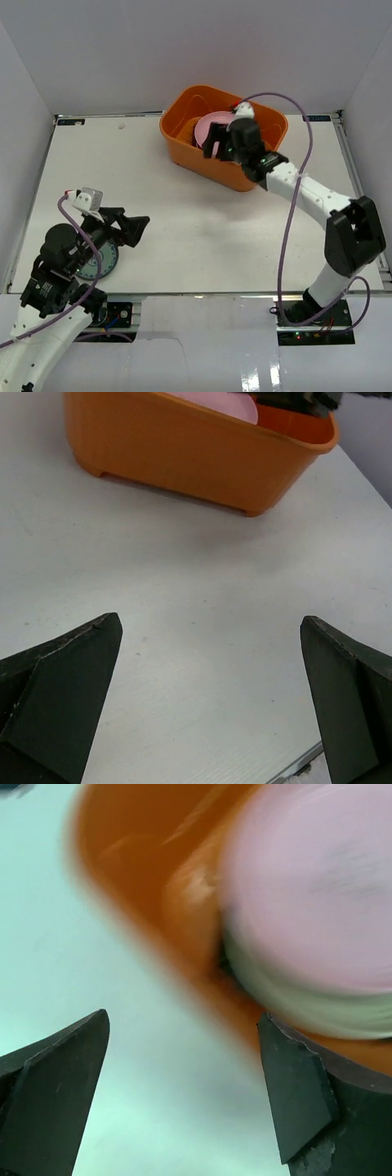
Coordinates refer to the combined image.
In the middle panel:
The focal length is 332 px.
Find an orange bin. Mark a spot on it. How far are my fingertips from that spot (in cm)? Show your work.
Where the fingertips would meet: pixel (209, 622), depth ≈ 14.9 cm
Orange bin: pixel (185, 452), depth ≈ 43.1 cm
Ahead = object depth - fingertip depth = 43.1 - 14.9 = 28.2 cm
Right of the fingertips ≈ -4.1 cm
Down from the fingertips ≈ -19.1 cm
Straight-line distance = sqrt(ahead^2 + right^2 + down^2) = sqrt(28.2^2 + (-4.1)^2 + (-19.1)^2) = 34.3 cm
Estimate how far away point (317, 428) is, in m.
0.52
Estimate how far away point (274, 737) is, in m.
0.39
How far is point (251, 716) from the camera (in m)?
0.39
